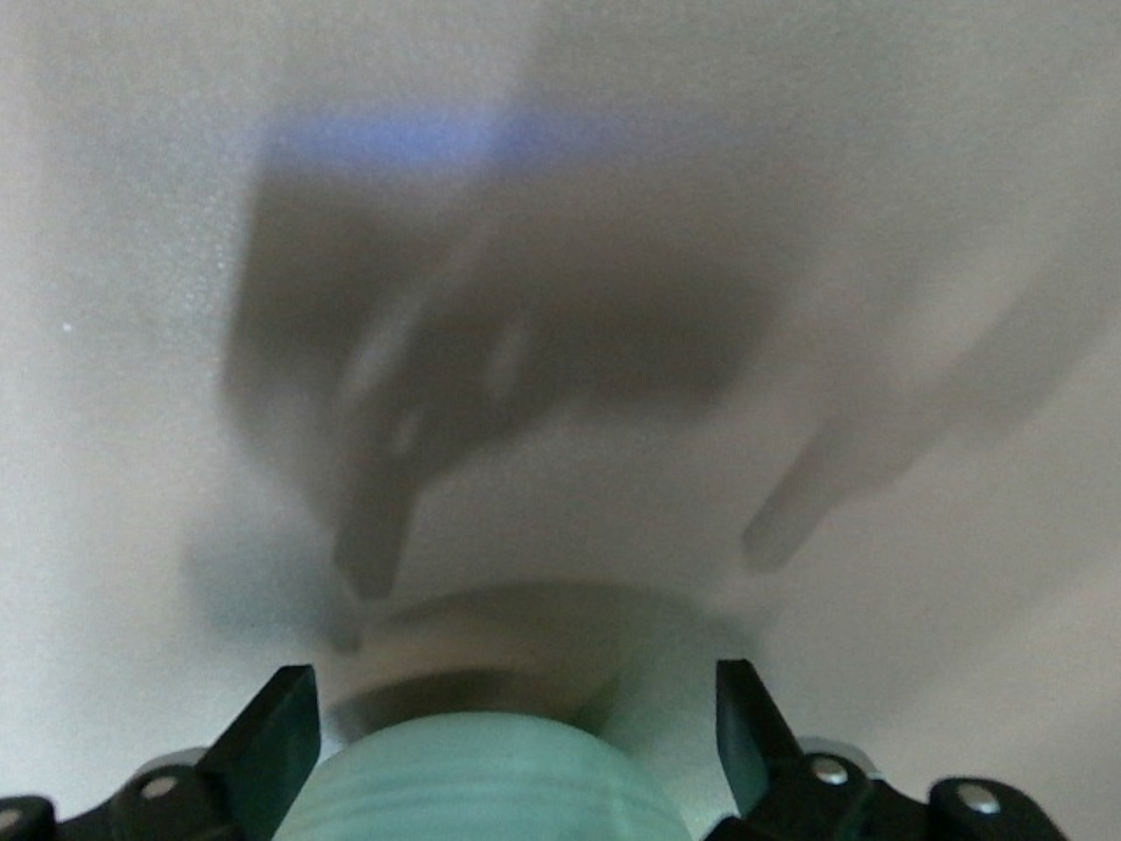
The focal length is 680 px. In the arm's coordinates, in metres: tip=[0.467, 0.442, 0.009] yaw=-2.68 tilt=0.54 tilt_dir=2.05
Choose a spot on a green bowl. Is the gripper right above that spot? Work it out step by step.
Green bowl: pixel (482, 789)
Spot straight below the gripper: (521, 632)
Error right in the image ≈ -0.008 m
Error up in the image ≈ -0.006 m
Image right, in the arm's axes = (cos(yaw), sin(yaw)) = (cos(-2.68), sin(-2.68)) = (-0.895, -0.445)
Image up, in the arm's axes = (-sin(yaw), cos(yaw)) = (0.445, -0.895)
Move = error right × image right + error up × image up = -0.008 × (-0.895, -0.445) + (-0.006) × (0.445, -0.895) = (0.004, 0.009) m
New position = tip + move = (0.467, 0.442) + (0.004, 0.009) = (0.471, 0.451) m
Distance to move = √(0.004² + 0.009²) = 0.010 m
Lined up (within 0.02 m)? 0.010 < 0.02, so yes
